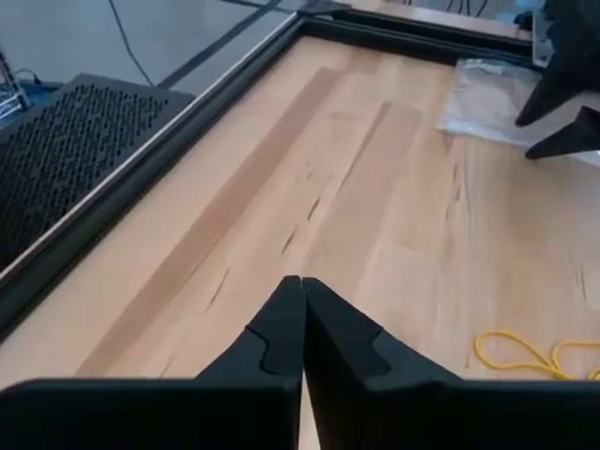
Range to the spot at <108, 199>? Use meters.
0.292 m
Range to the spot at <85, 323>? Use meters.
0.239 m
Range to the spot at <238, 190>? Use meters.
0.334 m
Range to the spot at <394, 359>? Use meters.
0.065 m
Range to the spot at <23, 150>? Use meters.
0.575 m
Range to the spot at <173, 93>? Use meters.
0.720 m
